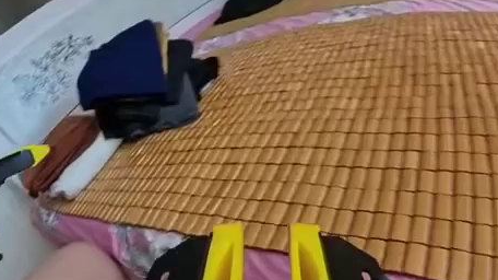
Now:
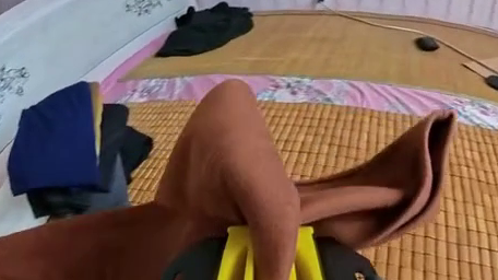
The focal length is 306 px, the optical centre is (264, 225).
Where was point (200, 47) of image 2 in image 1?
[256, 8]
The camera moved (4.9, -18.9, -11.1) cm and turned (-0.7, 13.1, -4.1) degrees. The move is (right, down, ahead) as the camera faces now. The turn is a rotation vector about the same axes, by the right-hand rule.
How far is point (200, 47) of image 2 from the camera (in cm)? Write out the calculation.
Same point in image 1: (256, 8)
Lens distortion: too large to triangulate
Depth by eye ≈ 138.4 cm
